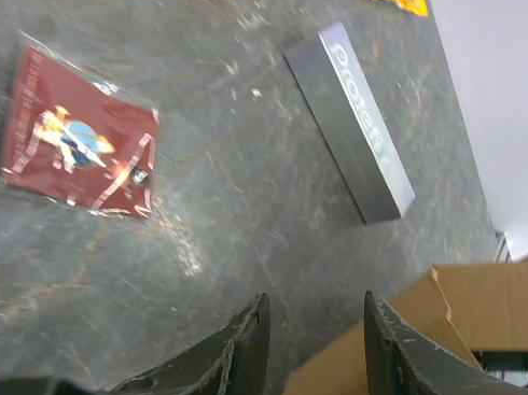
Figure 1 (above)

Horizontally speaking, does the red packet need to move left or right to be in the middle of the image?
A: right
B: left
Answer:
A
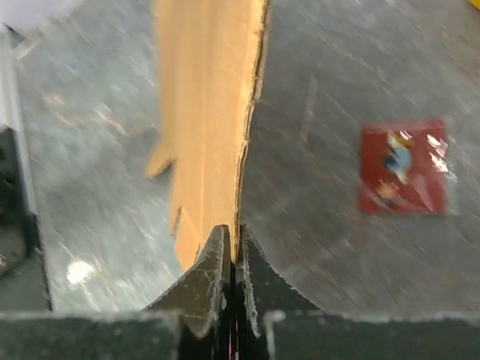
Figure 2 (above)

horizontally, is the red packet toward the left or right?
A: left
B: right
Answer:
B
